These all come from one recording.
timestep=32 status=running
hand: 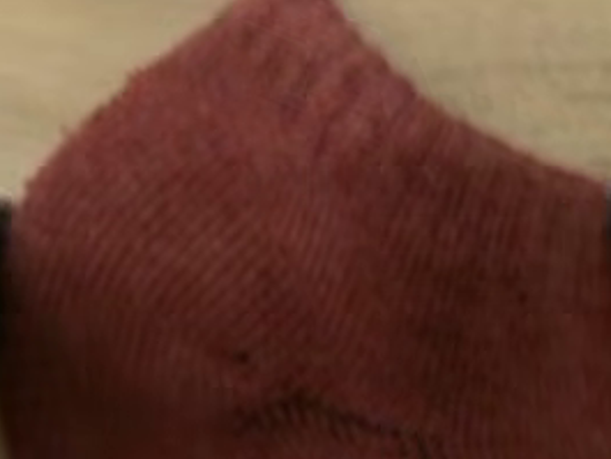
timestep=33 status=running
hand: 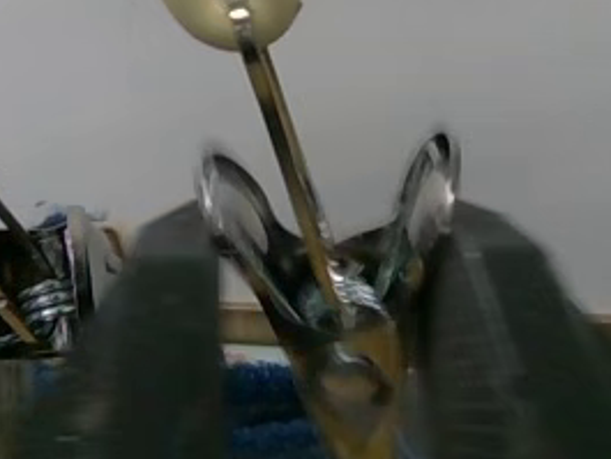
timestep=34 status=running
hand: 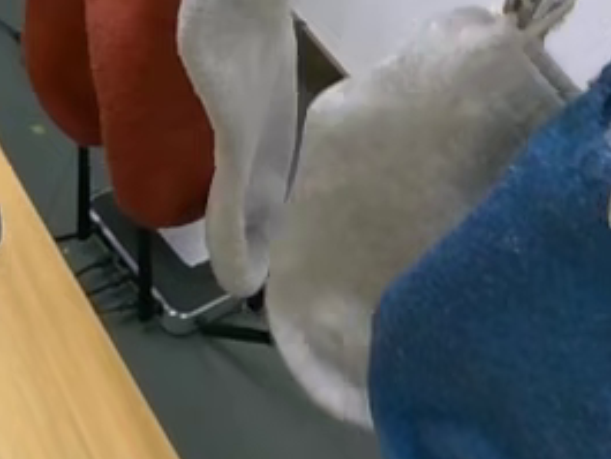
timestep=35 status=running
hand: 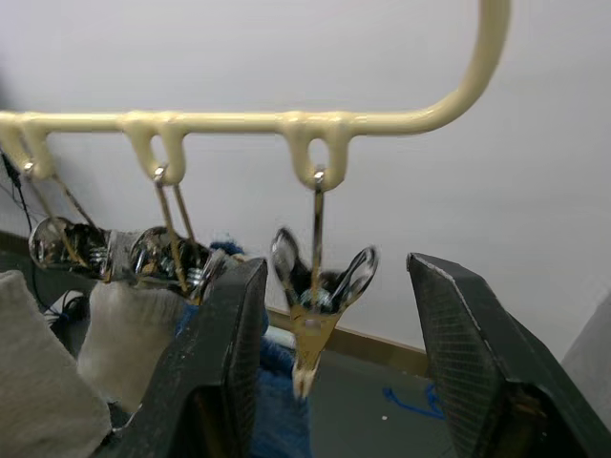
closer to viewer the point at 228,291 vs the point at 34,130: the point at 228,291
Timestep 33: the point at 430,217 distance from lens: 9 cm
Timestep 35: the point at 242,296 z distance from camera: 8 cm
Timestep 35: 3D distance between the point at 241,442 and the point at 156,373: 2 cm
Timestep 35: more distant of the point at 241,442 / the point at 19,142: the point at 19,142
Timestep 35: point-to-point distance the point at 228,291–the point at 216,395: 2 cm
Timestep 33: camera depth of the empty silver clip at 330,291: 9 cm
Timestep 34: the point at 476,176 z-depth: 31 cm
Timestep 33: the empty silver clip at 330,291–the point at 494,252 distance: 2 cm
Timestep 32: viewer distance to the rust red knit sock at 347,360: 9 cm
